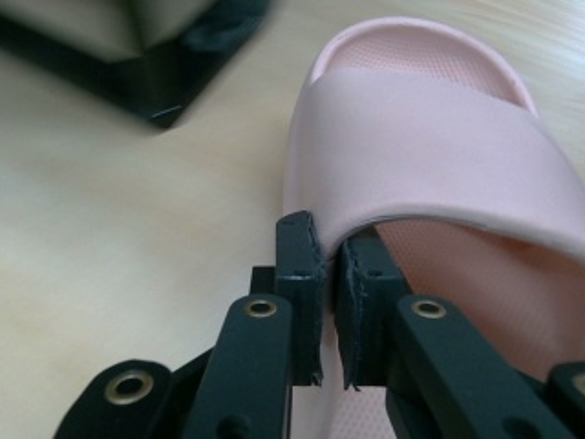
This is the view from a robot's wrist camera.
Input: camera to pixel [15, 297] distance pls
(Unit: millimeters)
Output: 176mm
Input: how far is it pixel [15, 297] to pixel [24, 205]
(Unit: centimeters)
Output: 4.9cm
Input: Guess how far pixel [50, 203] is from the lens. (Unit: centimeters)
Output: 20.0cm
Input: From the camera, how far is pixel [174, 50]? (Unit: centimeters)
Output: 23.4cm
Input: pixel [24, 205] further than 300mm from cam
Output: no
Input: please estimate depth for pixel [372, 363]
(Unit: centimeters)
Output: 7.8cm
